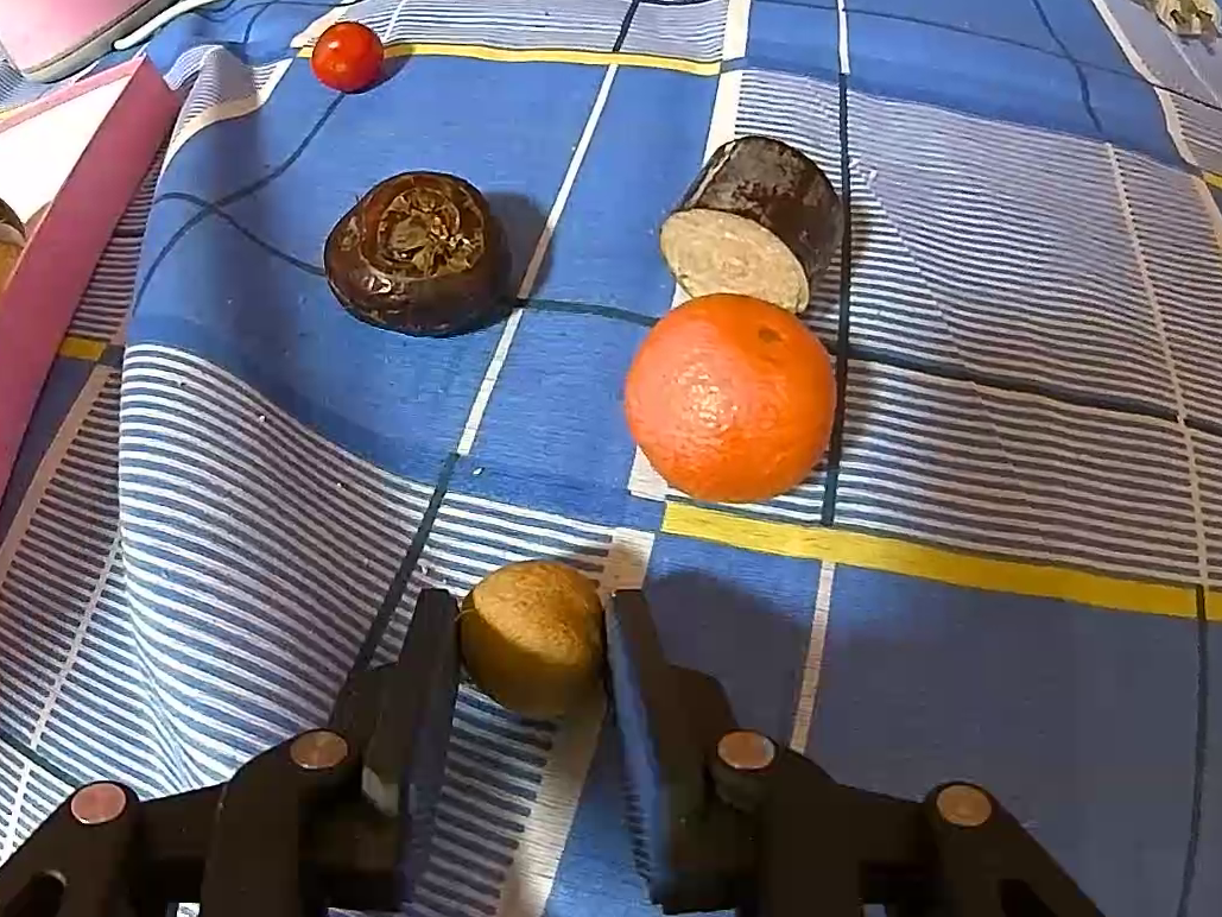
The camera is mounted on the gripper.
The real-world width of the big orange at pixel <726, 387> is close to 3.7 centimeters.
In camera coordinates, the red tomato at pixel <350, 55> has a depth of 22.5 centimeters.
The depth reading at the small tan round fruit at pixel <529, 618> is 11.3 centimeters.
